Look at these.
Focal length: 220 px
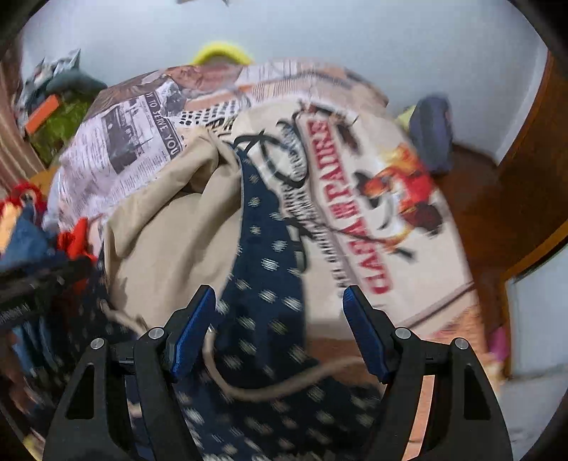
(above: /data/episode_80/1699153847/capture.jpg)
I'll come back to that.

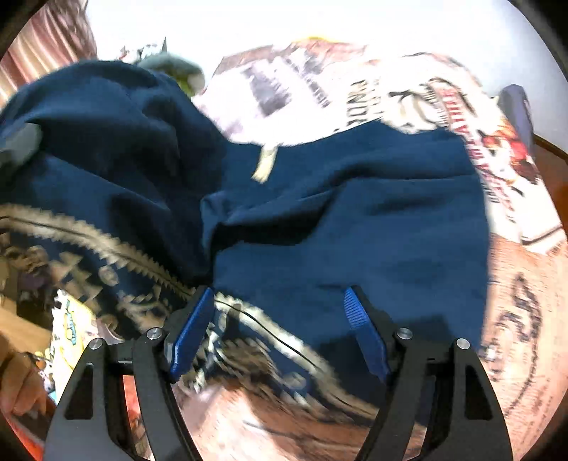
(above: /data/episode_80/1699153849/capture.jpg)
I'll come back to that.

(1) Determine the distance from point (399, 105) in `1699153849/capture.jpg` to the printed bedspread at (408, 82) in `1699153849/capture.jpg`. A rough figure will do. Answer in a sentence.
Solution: That's roughly 0.07m.
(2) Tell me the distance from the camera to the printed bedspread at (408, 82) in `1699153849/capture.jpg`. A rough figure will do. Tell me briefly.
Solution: Estimated at 0.27m.
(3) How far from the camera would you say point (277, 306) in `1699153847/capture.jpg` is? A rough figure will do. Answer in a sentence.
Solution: I'd say 0.15m.
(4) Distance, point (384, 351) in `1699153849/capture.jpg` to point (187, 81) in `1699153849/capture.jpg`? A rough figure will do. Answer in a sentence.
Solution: The distance is about 1.92m.
